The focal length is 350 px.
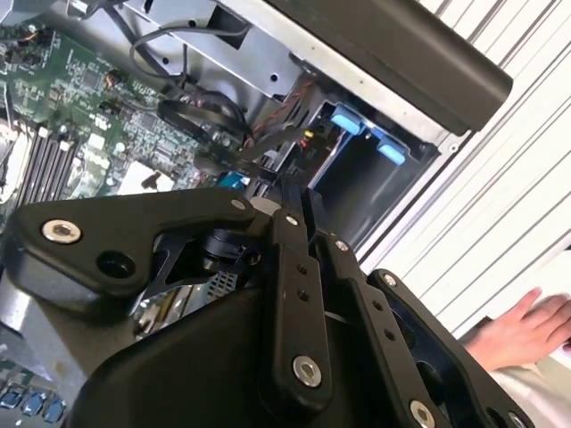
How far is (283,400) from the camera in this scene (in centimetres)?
6.0

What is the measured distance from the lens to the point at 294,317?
0.250ft

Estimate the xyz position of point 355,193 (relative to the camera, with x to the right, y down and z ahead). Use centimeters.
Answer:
(5.5, -1.4, 27.3)

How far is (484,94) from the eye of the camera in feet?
0.567

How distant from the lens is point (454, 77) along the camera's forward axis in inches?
6.68

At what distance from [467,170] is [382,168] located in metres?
0.160

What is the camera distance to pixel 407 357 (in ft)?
0.262

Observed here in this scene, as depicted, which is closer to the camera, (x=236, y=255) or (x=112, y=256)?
(x=112, y=256)

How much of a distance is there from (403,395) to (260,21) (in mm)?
158

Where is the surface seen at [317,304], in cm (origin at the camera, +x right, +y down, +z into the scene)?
(0.8, 2.2, 8.4)

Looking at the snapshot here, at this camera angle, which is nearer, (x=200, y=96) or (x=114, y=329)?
(x=114, y=329)

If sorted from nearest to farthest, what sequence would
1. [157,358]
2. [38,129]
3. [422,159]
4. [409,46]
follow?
[157,358] → [409,46] → [422,159] → [38,129]

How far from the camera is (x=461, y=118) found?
177 mm

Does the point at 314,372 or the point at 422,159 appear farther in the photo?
the point at 422,159

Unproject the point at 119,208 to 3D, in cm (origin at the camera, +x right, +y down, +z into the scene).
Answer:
(-3.9, -0.1, 8.4)

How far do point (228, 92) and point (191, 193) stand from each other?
25.0 cm

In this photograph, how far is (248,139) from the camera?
1.090ft

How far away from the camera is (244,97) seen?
33.2cm

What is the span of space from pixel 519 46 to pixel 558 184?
0.151m

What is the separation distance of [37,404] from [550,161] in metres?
0.569

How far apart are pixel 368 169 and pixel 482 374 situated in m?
0.199

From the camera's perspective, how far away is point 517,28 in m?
0.299

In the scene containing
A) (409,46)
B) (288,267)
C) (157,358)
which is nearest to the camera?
(157,358)
